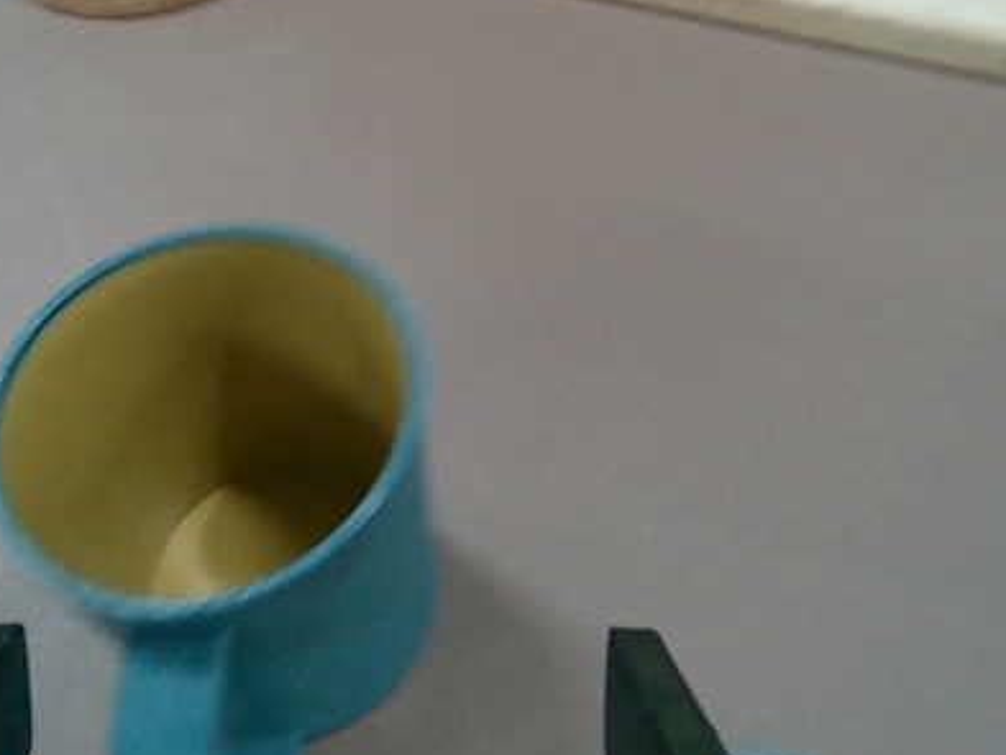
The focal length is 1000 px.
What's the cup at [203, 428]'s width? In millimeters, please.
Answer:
That'd be about 62 mm.
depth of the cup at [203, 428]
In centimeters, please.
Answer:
The depth is 24.6 cm.
